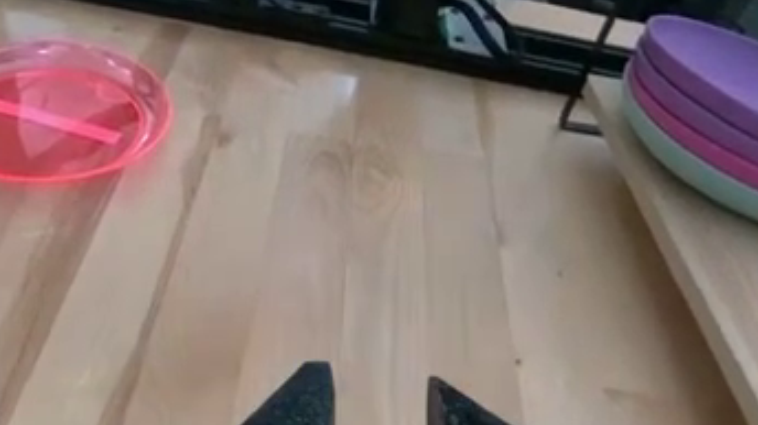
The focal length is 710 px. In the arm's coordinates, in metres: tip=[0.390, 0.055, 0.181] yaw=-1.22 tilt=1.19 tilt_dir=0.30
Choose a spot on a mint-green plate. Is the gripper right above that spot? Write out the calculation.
Mint-green plate: at (750, 203)
Where the gripper would land: below the picture
Error right in the picture ≈ 0.250 m
Error up in the picture ≈ 0.241 m
Picture right, in the arm's axes = (cos(yaw), sin(yaw)) = (cos(-1.22), sin(-1.22)) = (0.344, -0.939)
Picture up, in the arm's axes = (-sin(yaw), cos(yaw)) = (0.939, 0.344)
Move = error right × picture right + error up × picture up = 0.250 × (0.344, -0.939) + 0.241 × (0.939, 0.344) = (0.312, -0.152) m
Goal = tip + move = (0.390, 0.055) + (0.312, -0.152) = (0.702, -0.097) m
Length of the move = √(0.312² + (-0.152)²) = 0.347 m
Lined up (within 0.02 m)? 0.347 ≥ 0.02, so no
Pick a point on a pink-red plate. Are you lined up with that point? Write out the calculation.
Pink-red plate: at (36, 111)
Where the gripper would land: below the picture
Error right in the picture ≈ -0.162 m
Error up in the picture ≈ 0.336 m
Picture right, in the arm's axes = (cos(yaw), sin(yaw)) = (cos(-1.22), sin(-1.22)) = (0.344, -0.939)
Picture up, in the arm's axes = (-sin(yaw), cos(yaw)) = (0.939, 0.344)
Move = error right × picture right + error up × picture up = -0.162 × (0.344, -0.939) + 0.336 × (0.939, 0.344) = (0.260, 0.268) m
Goal = tip + move = (0.390, 0.055) + (0.260, 0.268) = (0.650, 0.323) m
Length of the move = √(0.260² + 0.268²) = 0.373 m
Lined up (within 0.02 m)? 0.373 ≥ 0.02, so no
